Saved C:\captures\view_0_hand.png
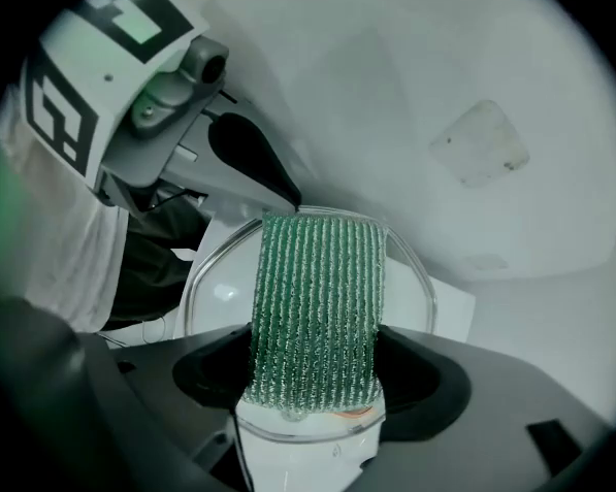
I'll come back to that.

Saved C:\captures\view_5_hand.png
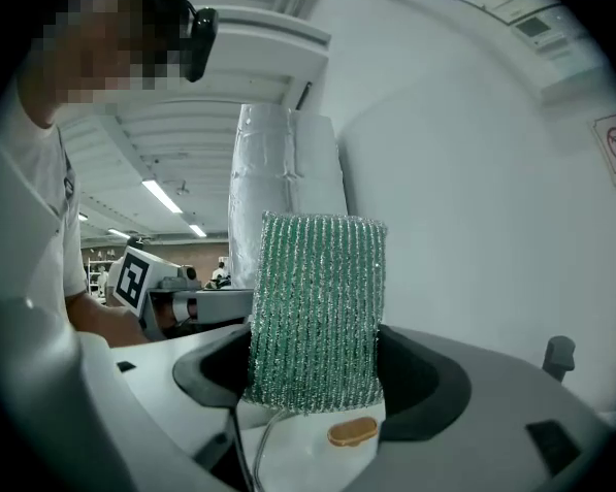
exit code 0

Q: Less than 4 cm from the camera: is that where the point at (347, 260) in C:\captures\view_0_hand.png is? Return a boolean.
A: False
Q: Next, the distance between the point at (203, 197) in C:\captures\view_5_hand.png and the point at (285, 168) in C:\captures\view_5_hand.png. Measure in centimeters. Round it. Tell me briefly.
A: Roughly 307 cm.
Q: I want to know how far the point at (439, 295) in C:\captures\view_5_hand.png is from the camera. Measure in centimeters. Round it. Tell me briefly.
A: Approximately 28 cm.
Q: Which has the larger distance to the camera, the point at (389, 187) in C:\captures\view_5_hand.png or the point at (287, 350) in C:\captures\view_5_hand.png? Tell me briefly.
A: The more distant is the point at (389, 187) in C:\captures\view_5_hand.png.
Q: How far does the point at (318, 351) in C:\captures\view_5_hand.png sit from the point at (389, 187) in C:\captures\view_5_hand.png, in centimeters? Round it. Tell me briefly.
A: Estimated: 46 cm.
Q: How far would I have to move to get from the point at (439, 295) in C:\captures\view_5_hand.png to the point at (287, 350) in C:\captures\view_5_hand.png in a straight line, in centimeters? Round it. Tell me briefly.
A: roughly 36 cm
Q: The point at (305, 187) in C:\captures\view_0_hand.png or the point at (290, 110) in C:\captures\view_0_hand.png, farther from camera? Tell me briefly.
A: the point at (305, 187) in C:\captures\view_0_hand.png
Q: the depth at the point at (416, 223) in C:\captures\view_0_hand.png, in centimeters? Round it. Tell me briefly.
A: It's 16 cm away.
